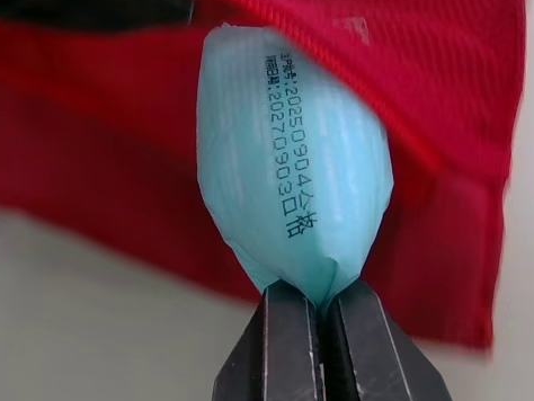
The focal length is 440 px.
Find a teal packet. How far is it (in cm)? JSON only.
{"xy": [293, 150], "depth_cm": 8.3}
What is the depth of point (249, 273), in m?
0.090
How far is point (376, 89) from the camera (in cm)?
9.2
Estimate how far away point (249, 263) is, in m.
0.087
